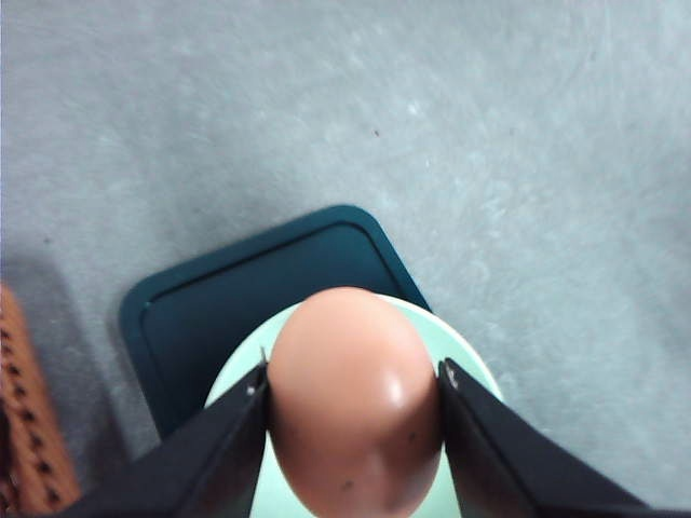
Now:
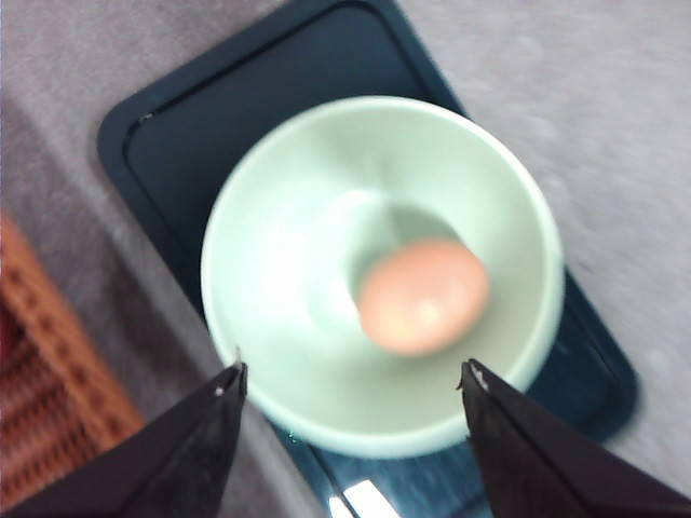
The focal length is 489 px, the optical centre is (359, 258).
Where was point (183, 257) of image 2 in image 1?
[172, 417]
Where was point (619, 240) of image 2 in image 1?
[565, 435]
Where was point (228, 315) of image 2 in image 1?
hidden
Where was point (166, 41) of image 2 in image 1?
[196, 235]
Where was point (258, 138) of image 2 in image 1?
[259, 317]
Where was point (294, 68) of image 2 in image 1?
[297, 265]
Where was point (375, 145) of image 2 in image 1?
hidden
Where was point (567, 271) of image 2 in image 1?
hidden
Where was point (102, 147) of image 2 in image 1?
[122, 312]
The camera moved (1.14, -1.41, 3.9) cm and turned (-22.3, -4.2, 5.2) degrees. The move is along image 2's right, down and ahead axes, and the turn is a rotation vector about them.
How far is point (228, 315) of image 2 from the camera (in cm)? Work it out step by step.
Same point in image 1: hidden, so can't triangulate
Estimated depth: about 19.5 cm
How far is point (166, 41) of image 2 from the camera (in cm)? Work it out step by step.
Same point in image 1: (196, 235)
Lens distortion: small
With the camera's turn undone = (196, 235) rotated by (22.3, 4.2, -5.2) degrees = (211, 48)
Disparity in x = 211 - 166 = 45 px
Pixels from centre = 211 - 359 = -148 px
Depth = (focal length * move right - pixels from centre * move ahead) / disparity = (489 * 1.14 - (-148) * 3.9) / 45 = (557.46 - (-577.2)) / 45 = 1134.66 / 45 = 25.2 cm
